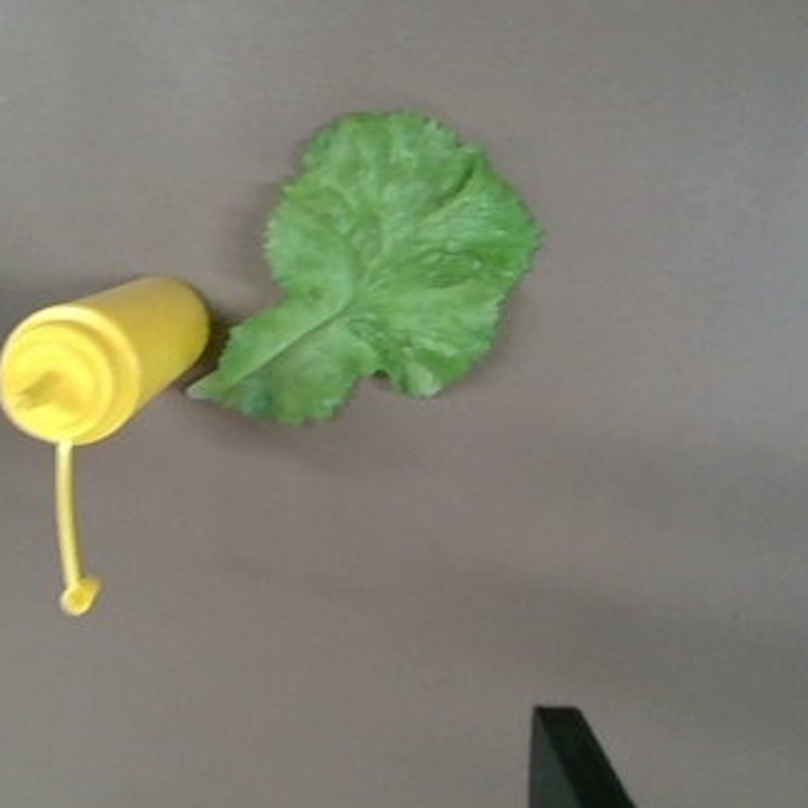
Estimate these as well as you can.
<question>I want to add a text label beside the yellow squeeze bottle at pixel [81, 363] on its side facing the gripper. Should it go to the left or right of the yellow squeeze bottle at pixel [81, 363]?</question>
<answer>right</answer>
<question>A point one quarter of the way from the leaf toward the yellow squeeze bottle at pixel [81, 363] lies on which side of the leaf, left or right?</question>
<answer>left</answer>
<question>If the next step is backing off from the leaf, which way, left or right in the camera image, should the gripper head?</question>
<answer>left</answer>
